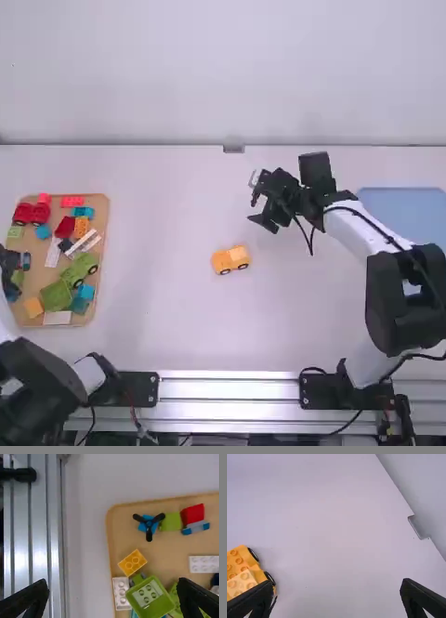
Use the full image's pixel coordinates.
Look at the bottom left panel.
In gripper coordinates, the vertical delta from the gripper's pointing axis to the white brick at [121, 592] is 15 cm down.
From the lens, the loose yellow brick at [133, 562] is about 27 cm away.
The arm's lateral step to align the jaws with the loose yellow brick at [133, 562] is 4 cm right.
